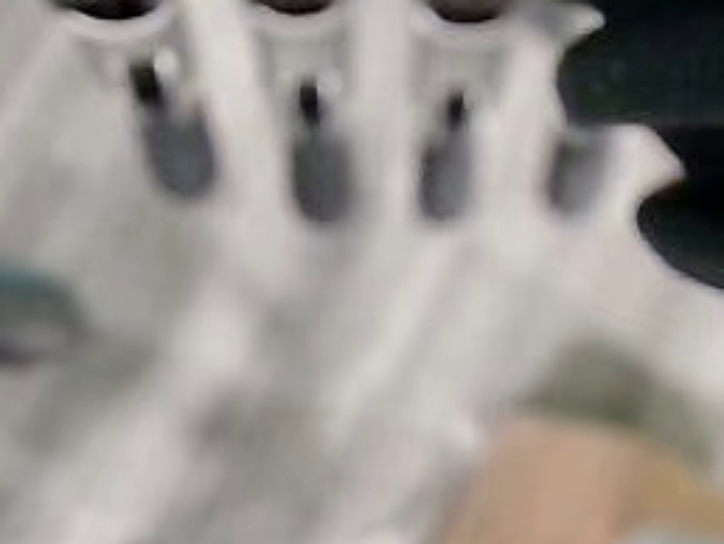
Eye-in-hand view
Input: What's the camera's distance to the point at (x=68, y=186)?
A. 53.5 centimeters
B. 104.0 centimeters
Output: A.
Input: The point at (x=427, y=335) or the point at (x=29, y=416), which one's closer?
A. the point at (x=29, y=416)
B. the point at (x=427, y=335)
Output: A.
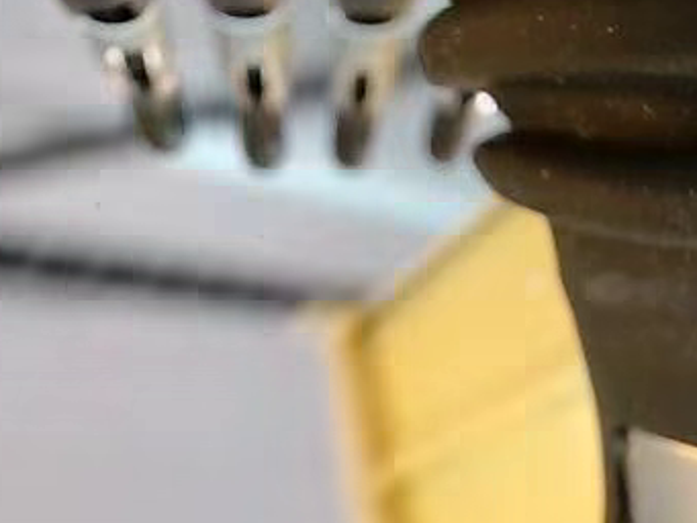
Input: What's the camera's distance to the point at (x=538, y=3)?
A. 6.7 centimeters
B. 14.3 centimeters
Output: A.
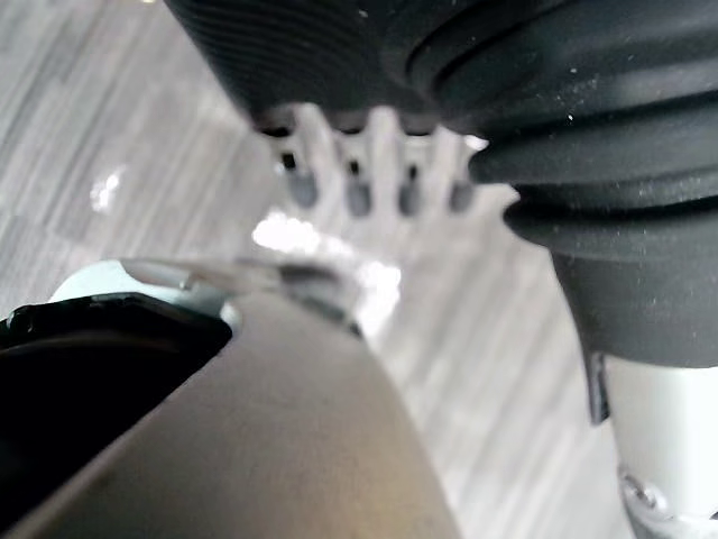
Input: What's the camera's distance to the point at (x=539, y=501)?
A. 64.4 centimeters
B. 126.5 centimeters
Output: A.
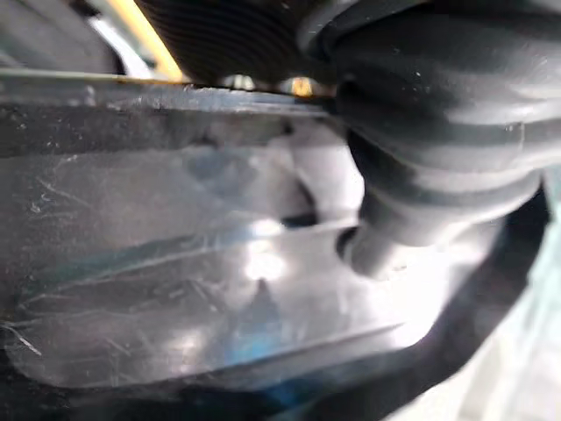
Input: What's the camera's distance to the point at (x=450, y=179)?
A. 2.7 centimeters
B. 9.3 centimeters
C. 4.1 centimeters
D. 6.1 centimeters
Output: D.
